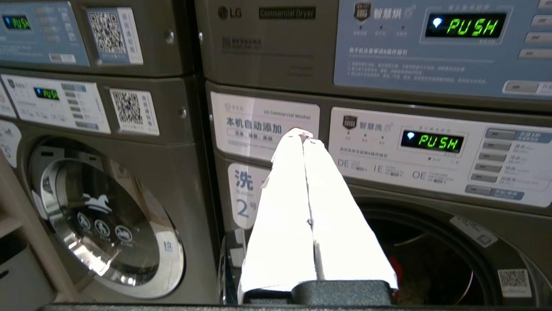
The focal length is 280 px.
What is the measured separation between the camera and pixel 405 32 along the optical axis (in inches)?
12.07

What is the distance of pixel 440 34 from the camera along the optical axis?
29.6 cm

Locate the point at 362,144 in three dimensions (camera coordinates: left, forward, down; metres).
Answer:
(-0.114, 0.377, -0.019)

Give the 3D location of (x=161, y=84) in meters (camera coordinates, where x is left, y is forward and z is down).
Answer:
(0.197, 0.479, -0.127)

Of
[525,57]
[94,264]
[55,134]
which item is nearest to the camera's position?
[525,57]

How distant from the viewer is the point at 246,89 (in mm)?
409

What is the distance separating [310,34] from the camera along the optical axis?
0.342 metres

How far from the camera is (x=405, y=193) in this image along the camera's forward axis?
1.283ft

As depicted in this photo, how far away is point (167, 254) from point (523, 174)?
0.737 m

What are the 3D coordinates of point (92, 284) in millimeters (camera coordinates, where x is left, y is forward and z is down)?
(670, 1020, 454)

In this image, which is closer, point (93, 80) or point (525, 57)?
point (525, 57)

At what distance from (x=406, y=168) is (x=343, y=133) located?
93mm

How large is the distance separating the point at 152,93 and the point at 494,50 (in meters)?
0.488

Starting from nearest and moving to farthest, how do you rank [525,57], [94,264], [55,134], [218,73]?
[525,57] < [218,73] < [55,134] < [94,264]

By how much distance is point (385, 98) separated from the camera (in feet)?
1.128

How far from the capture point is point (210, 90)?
0.435m

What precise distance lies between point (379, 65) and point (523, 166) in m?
0.204

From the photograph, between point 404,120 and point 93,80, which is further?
point 93,80

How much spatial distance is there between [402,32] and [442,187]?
7.94 inches

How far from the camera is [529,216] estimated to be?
0.355 meters

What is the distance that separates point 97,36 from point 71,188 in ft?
1.827

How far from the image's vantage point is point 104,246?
91.1cm

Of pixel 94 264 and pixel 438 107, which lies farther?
pixel 94 264
